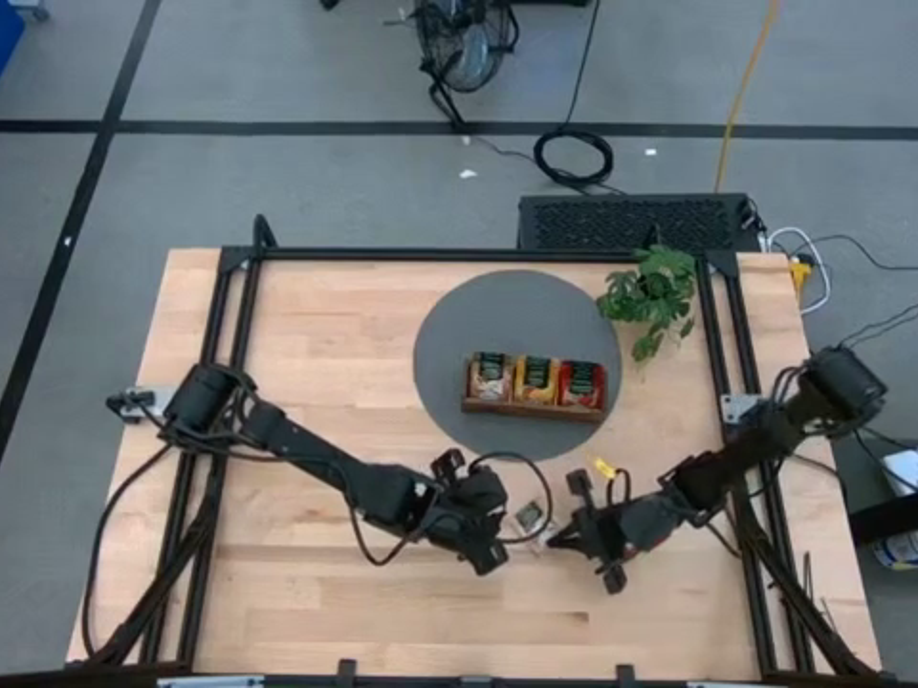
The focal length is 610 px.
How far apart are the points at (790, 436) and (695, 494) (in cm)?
17.8
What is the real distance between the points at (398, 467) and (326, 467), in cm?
9.9
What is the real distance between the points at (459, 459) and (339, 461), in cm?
23.1
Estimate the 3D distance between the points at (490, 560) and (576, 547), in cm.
13.4
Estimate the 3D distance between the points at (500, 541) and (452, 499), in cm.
9.1
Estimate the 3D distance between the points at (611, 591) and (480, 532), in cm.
23.2
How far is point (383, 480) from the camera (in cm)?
74.2
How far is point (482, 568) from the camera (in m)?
0.84
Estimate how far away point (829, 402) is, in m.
0.68
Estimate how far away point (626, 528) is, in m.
0.85
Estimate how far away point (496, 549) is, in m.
0.84
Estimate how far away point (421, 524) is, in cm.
75.4
